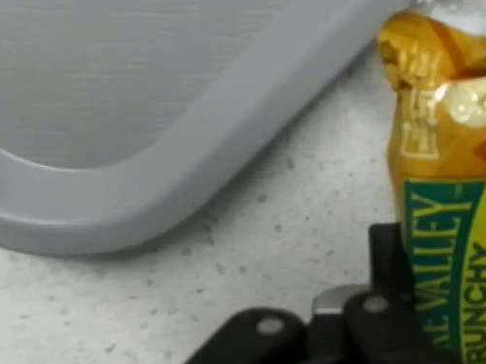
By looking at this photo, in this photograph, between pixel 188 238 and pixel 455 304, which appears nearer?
pixel 455 304

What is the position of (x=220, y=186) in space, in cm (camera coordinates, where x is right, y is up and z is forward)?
(-0.5, -0.1, 19.1)

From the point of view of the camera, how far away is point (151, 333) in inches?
9.21

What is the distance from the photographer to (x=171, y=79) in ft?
0.65

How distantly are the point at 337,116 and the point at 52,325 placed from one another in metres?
0.12

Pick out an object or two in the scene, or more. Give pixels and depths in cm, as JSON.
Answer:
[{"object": "gray tray", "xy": [67, 205], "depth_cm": 20.5}]

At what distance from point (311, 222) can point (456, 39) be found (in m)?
0.09

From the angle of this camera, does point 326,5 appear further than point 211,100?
No

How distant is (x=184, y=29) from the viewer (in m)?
0.19

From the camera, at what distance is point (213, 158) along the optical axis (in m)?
0.19

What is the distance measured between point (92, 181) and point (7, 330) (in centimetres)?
6.6

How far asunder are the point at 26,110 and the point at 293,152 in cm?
7.4

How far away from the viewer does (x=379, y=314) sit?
0.12 metres

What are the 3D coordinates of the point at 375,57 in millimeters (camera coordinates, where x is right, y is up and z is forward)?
(36, 34, 191)

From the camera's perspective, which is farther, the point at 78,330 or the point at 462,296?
the point at 78,330

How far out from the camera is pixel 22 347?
24.2 centimetres

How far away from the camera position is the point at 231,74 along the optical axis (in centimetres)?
19.3

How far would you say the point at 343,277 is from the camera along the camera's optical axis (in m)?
0.22
